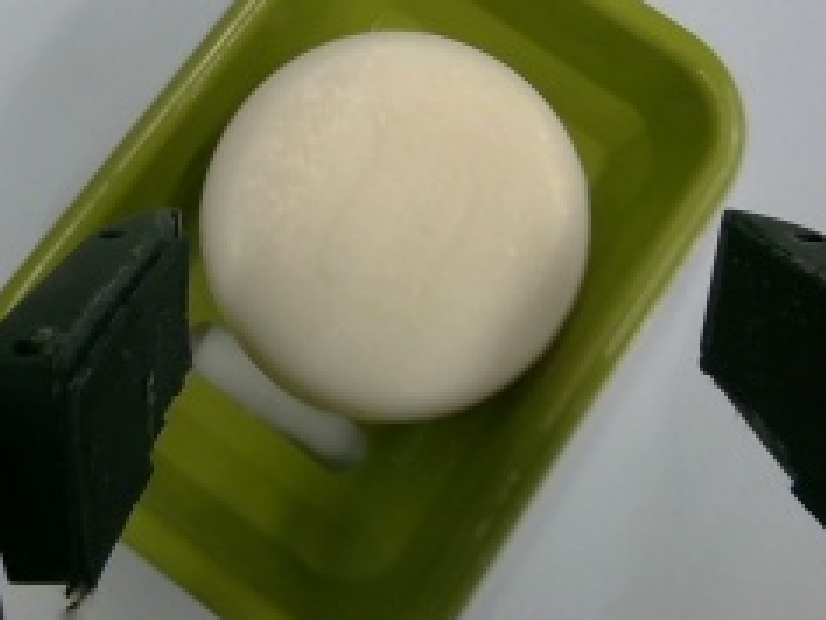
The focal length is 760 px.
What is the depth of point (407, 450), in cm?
14.7
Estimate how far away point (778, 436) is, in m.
0.083
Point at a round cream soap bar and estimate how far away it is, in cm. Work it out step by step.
Location: (393, 201)
Edges: (201, 225), (586, 225)
Apparent size = 586 - 201 = 385 px
Physical size ≈ 6.3 cm
Distance = focal length * physical size / apparent size = 760 * 6.3 / 385 = 12.4 cm
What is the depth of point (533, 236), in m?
0.121
